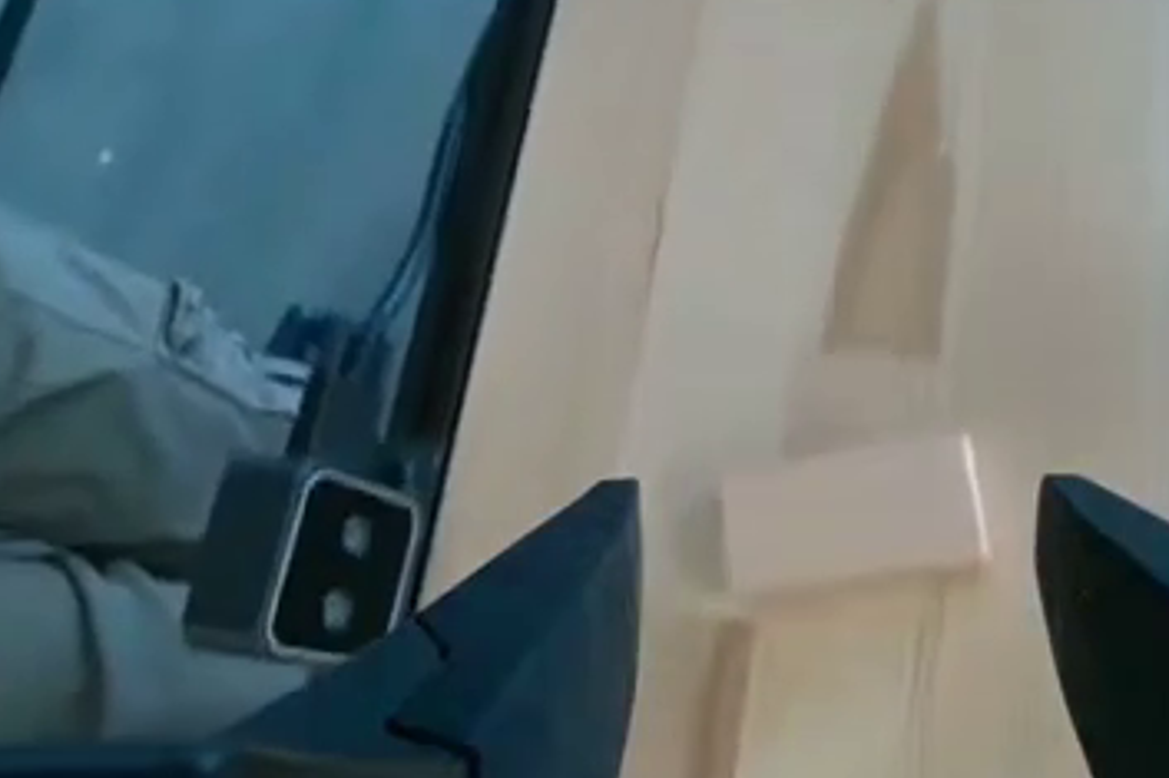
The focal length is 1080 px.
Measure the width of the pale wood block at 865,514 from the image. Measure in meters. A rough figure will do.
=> 0.03 meters
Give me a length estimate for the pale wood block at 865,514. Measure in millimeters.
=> 60 millimeters
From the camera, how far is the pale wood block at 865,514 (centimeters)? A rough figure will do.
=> 25 centimeters
